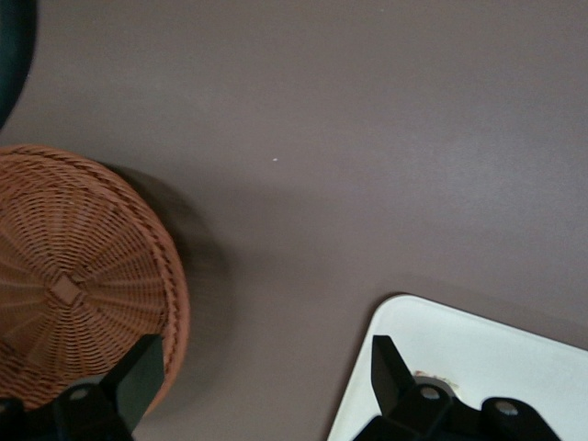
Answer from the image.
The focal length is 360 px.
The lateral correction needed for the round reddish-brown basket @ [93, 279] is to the left.
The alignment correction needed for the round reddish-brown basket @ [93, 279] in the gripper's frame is 19.7 centimetres left and 3.7 centimetres down.
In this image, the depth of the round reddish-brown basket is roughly 36.7 centimetres.
